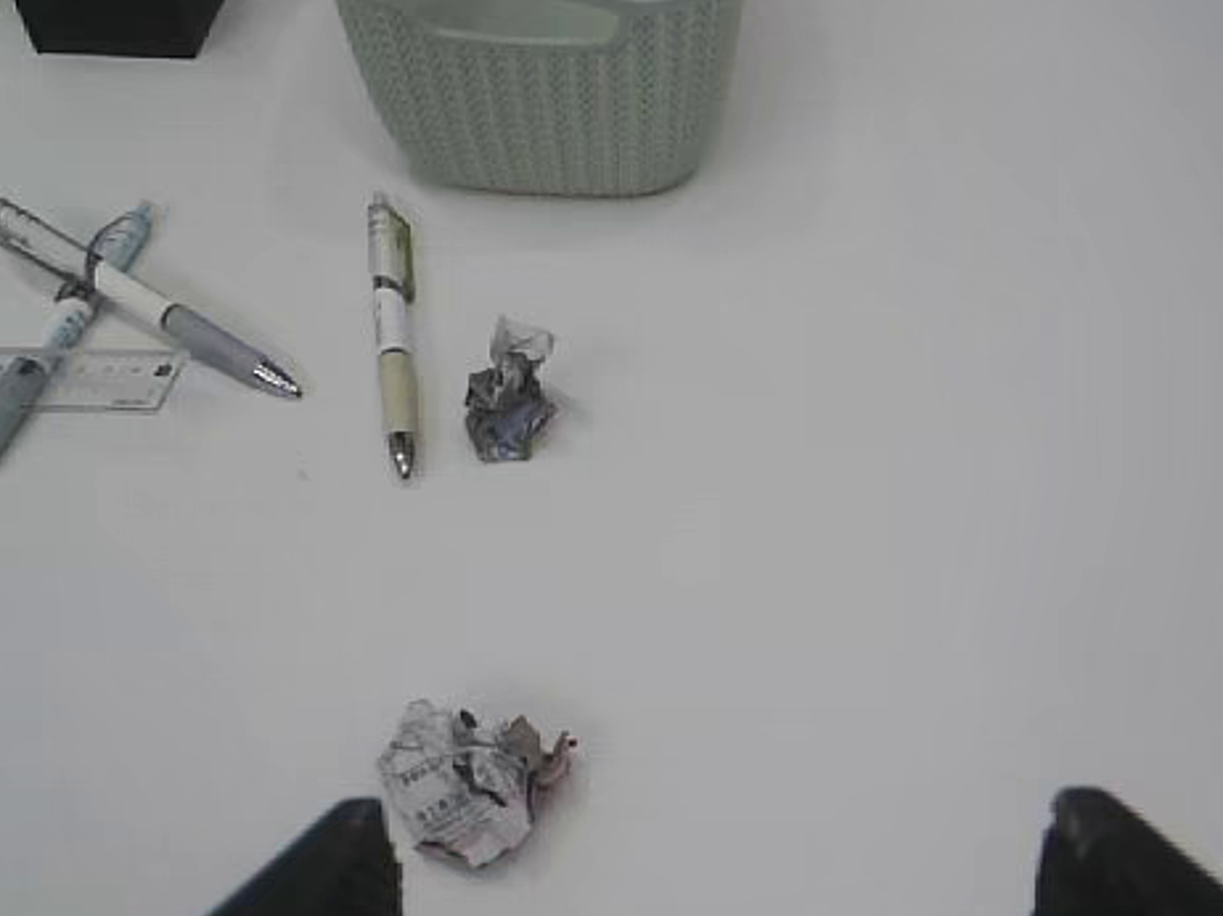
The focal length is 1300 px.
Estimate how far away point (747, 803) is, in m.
0.367
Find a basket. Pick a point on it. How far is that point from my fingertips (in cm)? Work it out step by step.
Where the fingertips would meet: pixel (713, 830), depth ~ 12.1 cm
Basket: pixel (512, 80), depth ~ 47.2 cm
Forward = object depth - fingertip depth = 47.2 - 12.1 = 35.1 cm
Right of the fingertips ~ -7.6 cm
Down from the fingertips ~ -19.8 cm
Distance = sqrt(forward**2 + right**2 + down**2) = sqrt(35.1**2 + (-7.6)**2 + (-19.8)**2) = 41.0 cm
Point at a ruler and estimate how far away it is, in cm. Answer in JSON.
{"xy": [99, 382], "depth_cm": 44.4}
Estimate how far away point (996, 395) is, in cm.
46.4
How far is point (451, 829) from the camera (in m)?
0.349
